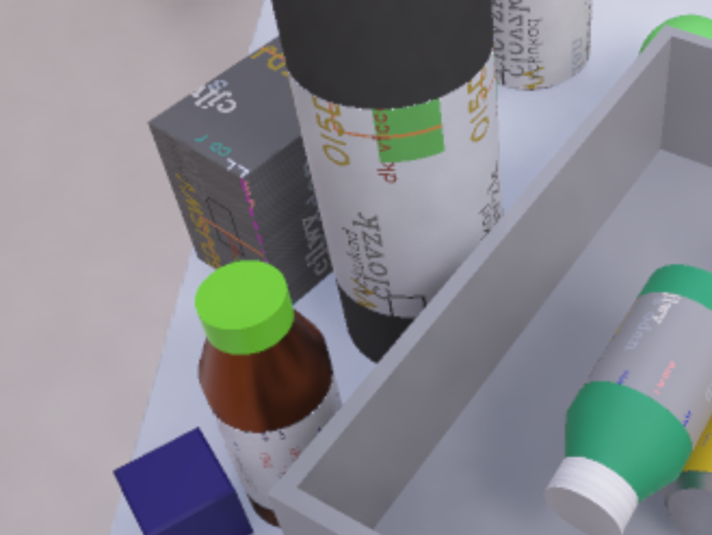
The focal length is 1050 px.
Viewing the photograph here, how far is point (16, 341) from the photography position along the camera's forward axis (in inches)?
69.88

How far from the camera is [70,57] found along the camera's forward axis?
2296mm

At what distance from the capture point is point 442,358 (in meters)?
0.410

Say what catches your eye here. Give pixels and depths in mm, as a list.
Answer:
- bottle (650,397): 351 mm
- cube (182,503): 401 mm

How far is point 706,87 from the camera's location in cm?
49.6

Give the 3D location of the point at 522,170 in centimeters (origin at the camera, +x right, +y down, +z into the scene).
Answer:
(8.8, -5.2, 55.0)

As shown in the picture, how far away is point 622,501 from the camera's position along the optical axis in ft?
1.128

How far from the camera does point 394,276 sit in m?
0.422

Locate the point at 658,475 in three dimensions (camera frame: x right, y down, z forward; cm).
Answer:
(10.4, 7.2, 35.0)

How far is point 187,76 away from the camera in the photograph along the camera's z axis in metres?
2.203

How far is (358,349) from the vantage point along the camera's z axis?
48.3 cm
